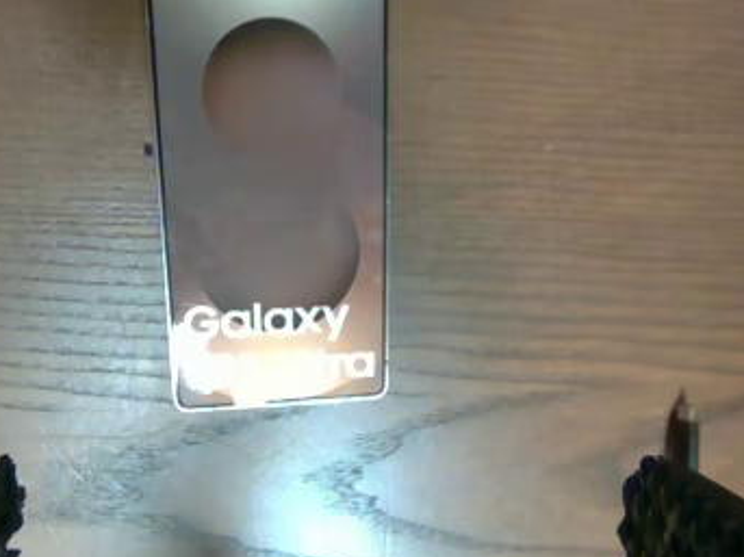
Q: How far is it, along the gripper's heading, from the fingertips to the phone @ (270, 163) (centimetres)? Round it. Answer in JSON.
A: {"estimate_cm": 15}
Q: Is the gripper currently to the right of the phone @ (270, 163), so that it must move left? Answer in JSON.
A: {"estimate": true}
